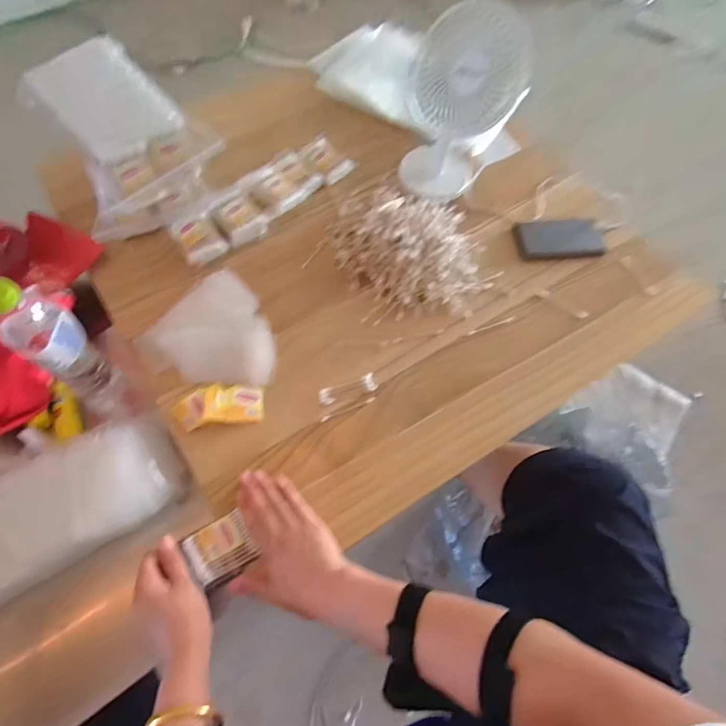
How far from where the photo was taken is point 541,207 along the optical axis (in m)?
0.742

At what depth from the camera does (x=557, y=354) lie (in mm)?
584

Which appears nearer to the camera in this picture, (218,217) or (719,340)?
(218,217)

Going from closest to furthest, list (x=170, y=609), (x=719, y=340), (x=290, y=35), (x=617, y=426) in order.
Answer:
(x=170, y=609) < (x=617, y=426) < (x=719, y=340) < (x=290, y=35)

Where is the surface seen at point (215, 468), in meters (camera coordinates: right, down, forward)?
(-0.190, 0.135, 0.503)

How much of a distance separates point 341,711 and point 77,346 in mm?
854

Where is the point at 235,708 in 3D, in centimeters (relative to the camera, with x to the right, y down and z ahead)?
(-25.8, 69.9, 75.8)

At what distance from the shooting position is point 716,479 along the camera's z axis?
1.237 meters

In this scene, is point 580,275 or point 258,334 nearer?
point 258,334

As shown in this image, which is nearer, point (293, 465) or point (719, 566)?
point (293, 465)

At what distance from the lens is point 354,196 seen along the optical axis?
0.704 meters

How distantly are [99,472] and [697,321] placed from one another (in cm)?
171.3

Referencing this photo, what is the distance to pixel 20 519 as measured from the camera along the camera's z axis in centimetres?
43.6

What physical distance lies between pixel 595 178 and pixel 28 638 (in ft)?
7.863

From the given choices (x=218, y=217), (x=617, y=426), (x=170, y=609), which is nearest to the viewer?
(x=170, y=609)

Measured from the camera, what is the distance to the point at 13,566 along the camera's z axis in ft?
1.364

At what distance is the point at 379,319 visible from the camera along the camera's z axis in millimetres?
598

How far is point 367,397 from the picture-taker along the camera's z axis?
0.550 metres

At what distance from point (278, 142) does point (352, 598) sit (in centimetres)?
78.0

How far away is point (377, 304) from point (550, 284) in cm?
27.1

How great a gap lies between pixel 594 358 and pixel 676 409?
0.871 m

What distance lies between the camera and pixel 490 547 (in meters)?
0.535

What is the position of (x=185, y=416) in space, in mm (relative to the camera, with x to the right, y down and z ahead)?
(-222, 68, 493)
